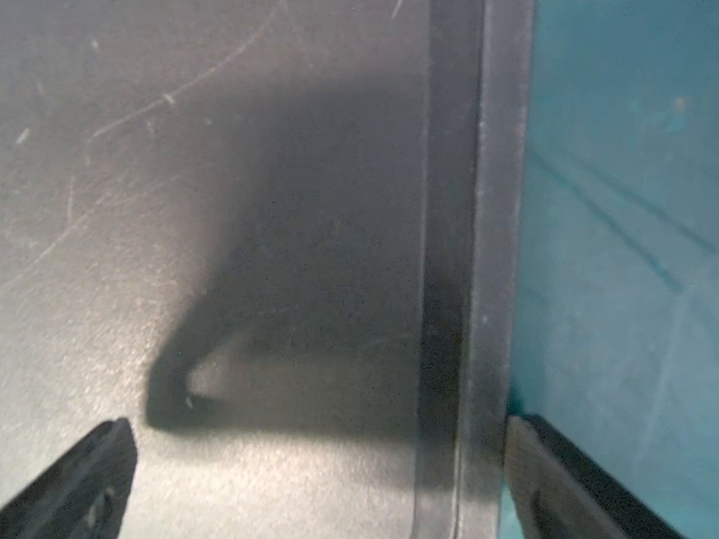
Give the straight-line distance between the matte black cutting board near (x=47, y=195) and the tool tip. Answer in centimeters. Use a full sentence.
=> Measured at the fingertips, my distance to the matte black cutting board near (x=47, y=195) is 8.6 cm.
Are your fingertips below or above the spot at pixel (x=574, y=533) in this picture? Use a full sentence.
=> In the picture, the fingertips are above the spot at pixel (x=574, y=533).
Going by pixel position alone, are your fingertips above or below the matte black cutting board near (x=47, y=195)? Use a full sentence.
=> The fingertips appear below the matte black cutting board near (x=47, y=195) in the photo.
